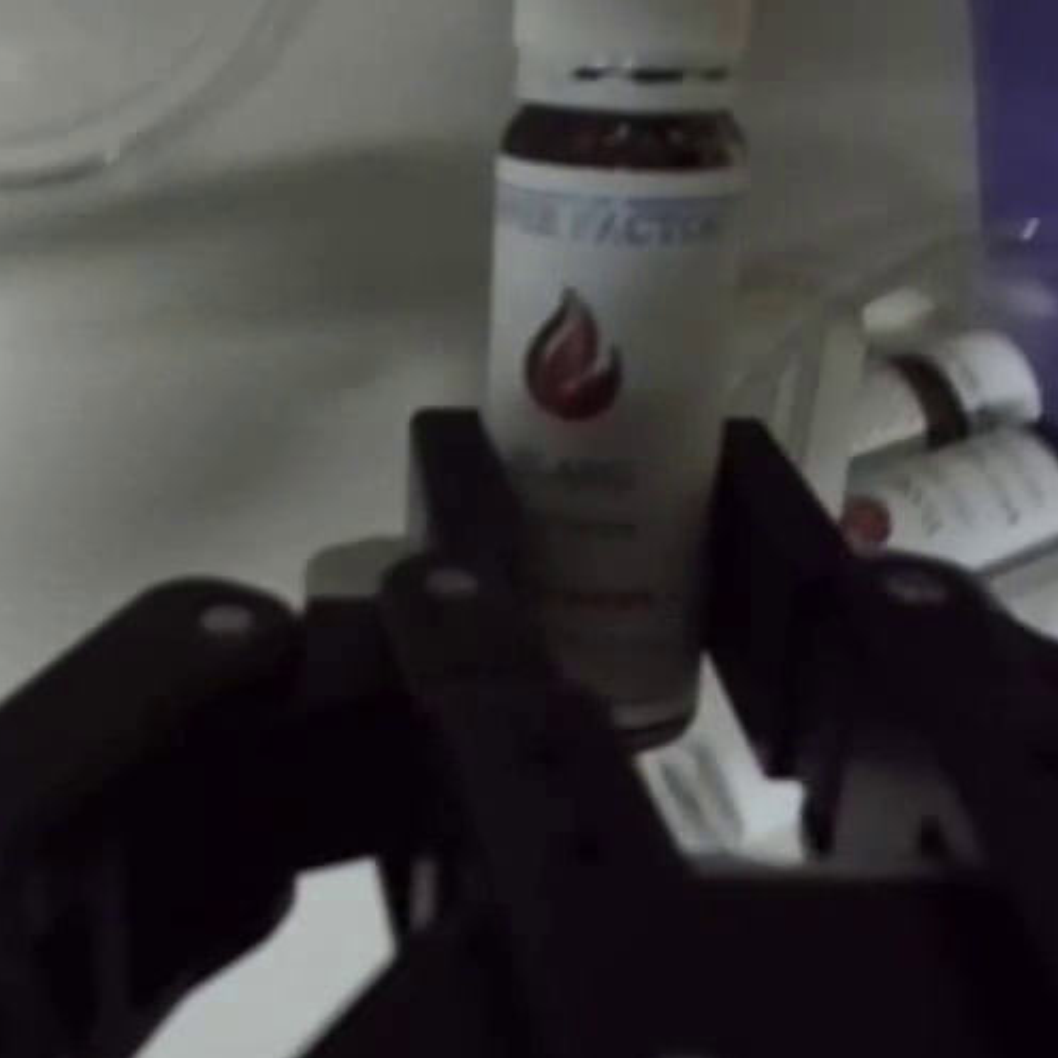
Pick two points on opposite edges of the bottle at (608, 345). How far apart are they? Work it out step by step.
Physical size ~ 2.3 cm
Edges: (491, 339), (727, 353)
Size in pixels = sqrt((727 - 491)**2 + (353 - 339)**2) = 236 px
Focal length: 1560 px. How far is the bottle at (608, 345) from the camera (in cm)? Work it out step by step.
Distance = focal length * physical size / size in pixels = 1560 * 2.3 / 236 = 15.2 cm
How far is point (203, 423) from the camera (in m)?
0.265
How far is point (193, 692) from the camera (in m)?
0.111
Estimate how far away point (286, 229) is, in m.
0.264
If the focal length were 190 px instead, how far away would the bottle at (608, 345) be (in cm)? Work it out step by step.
Distance = focal length * physical size / size in pixels = 190 * 2.3 / 236 = 1.9 cm
